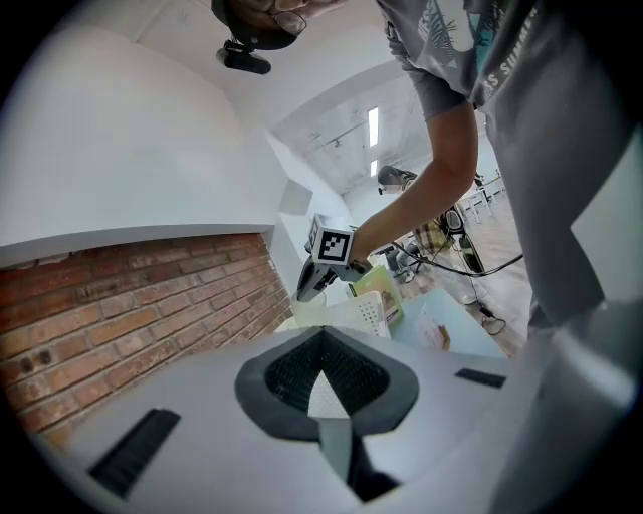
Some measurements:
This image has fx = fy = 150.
Comparing how far the basket near (x=371, y=314) and the spot at pixel (x=332, y=150) are from the camera, the farther is the spot at pixel (x=332, y=150).
The camera sees the spot at pixel (x=406, y=286) at a depth of 225.7 cm.
From the viewpoint of this photo, the spot at pixel (x=278, y=122) is 85.7 cm away.
The spot at pixel (x=306, y=231) lies at roughly 107.7 cm from the camera.
